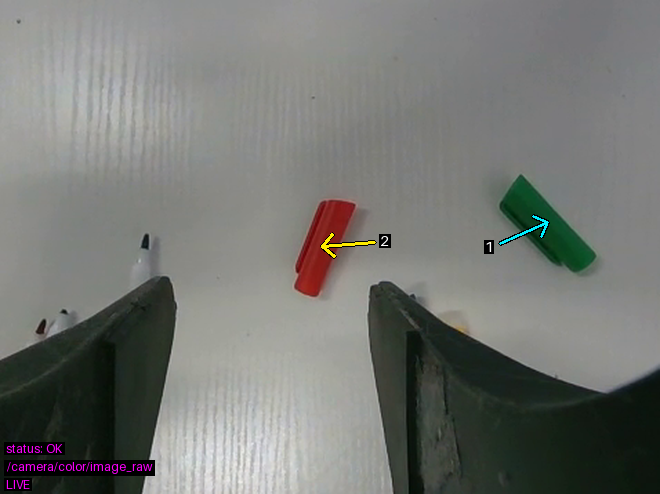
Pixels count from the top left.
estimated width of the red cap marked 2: 14 millimetres.
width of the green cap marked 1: 14 millimetres.
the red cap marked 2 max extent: 41 millimetres.
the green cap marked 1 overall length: 41 millimetres.
